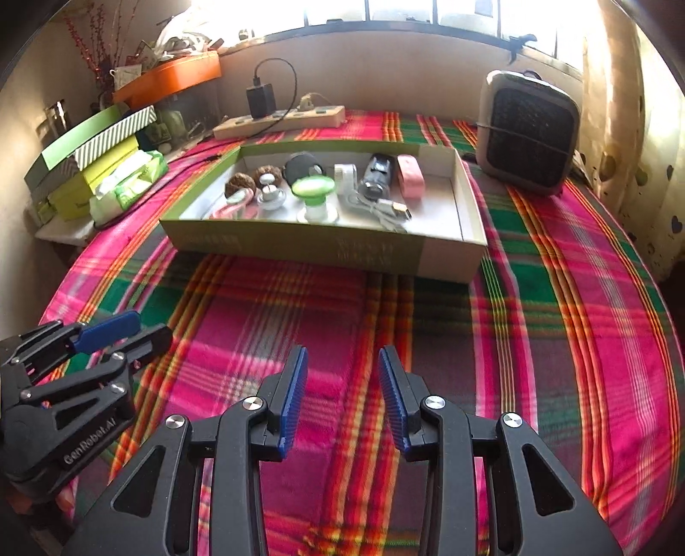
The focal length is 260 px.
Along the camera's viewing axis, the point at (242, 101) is 498 mm out.
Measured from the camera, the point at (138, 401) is 116 mm away.
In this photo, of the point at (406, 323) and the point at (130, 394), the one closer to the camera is the point at (130, 394).
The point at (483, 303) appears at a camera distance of 146 mm.
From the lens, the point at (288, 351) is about 137 mm away.
